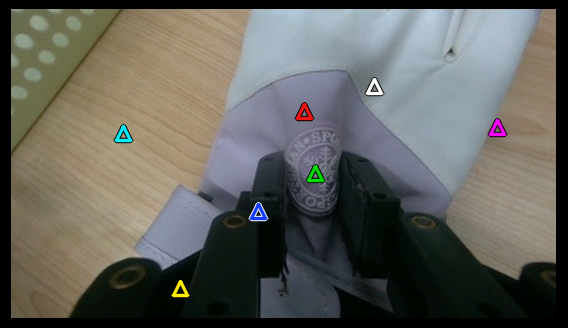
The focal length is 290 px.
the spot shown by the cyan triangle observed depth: 7.6 in
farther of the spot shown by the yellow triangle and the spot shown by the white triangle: the spot shown by the white triangle
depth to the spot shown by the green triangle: 3.8 in
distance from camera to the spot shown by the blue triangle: 3.0 in
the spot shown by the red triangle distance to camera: 3.9 in
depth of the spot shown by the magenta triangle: 6.2 in
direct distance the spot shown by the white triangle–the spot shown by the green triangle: 2.0 in
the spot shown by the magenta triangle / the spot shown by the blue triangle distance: 6.0 in
